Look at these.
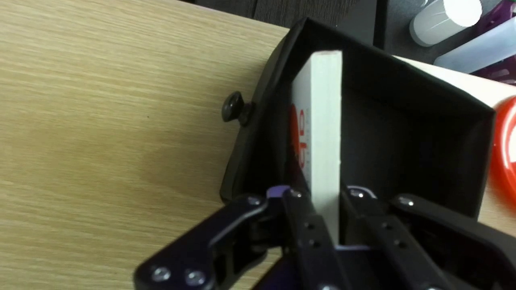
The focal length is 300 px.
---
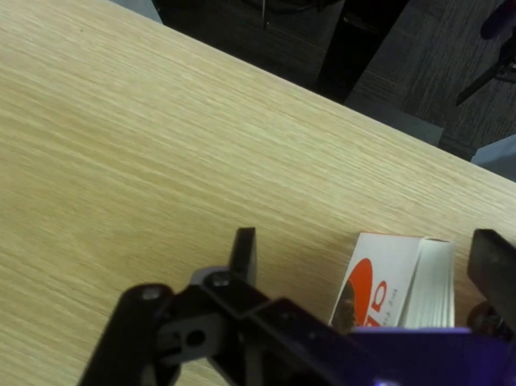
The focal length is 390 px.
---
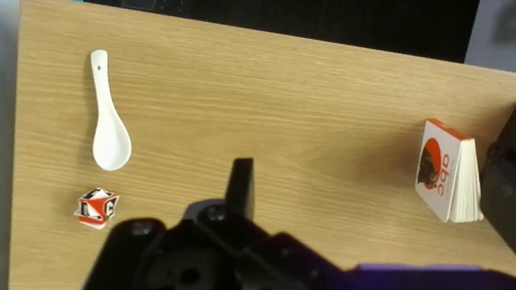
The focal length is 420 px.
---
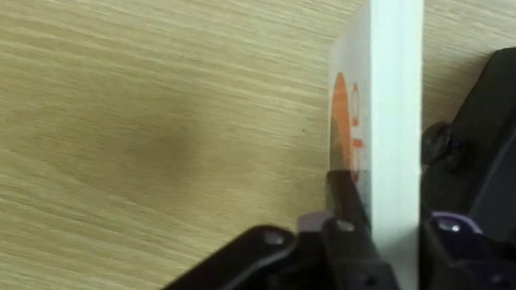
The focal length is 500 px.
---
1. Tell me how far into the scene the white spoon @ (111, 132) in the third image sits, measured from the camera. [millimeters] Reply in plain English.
The z-distance from the camera to the white spoon @ (111, 132) in the third image is 527mm.
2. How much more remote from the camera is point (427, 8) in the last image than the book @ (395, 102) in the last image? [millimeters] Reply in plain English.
Compared with the book @ (395, 102) in the last image, point (427, 8) in the last image is farther from the lens by 151mm.
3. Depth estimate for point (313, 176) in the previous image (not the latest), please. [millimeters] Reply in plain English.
The distance between the camera and point (313, 176) in the previous image (not the latest) comes out to 531mm.
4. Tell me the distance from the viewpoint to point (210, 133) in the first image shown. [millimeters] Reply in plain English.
Point (210, 133) in the first image shown has a depth from the camera of 242mm.
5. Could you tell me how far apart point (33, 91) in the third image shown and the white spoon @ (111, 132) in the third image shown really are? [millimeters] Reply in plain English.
The distance of point (33, 91) in the third image shown from the white spoon @ (111, 132) in the third image shown is about 105mm.
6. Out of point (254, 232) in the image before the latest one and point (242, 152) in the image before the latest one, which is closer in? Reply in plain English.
Of point (242, 152) in the image before the latest one and point (254, 232) in the image before the latest one, the one nearer the lens is point (254, 232) in the image before the latest one.
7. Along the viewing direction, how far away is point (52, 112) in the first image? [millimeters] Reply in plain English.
Point (52, 112) in the first image has a depth from the camera of 219mm.
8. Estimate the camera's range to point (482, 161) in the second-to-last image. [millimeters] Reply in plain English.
Point (482, 161) in the second-to-last image sits 511mm from the camera.
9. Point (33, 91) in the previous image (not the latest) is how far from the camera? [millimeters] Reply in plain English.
In camera coordinates, point (33, 91) in the previous image (not the latest) has a depth of 530mm.
